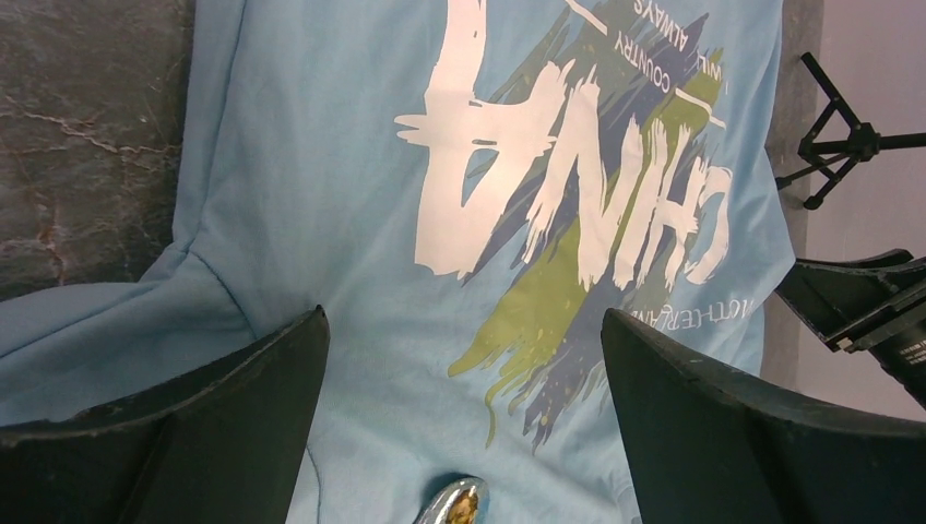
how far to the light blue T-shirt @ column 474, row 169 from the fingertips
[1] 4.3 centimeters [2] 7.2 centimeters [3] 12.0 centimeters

[2] 7.2 centimeters

